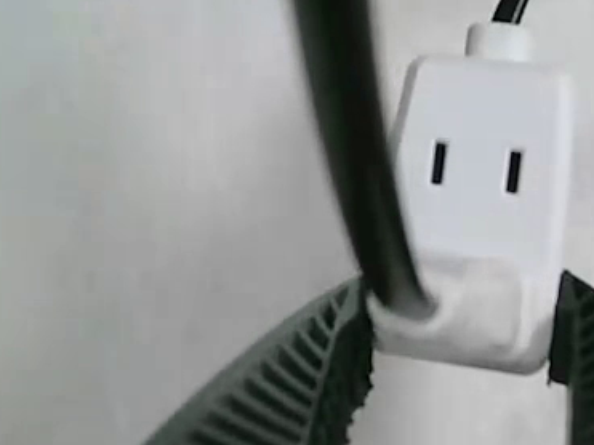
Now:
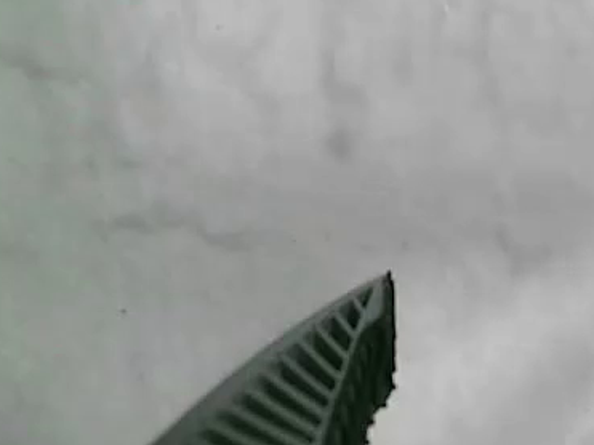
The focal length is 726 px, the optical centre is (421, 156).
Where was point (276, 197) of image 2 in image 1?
out of view
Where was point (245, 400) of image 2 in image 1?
on the gripper
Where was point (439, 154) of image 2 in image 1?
out of view
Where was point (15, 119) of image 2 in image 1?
out of view
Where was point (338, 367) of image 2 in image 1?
on the gripper
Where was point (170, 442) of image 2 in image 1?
on the gripper
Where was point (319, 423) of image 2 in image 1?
on the gripper
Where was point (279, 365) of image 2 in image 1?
on the gripper
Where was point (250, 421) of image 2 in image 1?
on the gripper
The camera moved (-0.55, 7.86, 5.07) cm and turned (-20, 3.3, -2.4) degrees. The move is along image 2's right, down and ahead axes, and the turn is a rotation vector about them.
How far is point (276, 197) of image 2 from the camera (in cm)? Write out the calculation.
Match in image 1: out of view, so can't triangulate
Depth ≈ 13.9 cm
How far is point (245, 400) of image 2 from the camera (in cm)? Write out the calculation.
Match in image 1: it moves with the camera, so can't triangulate
Depth ≈ 9.5 cm
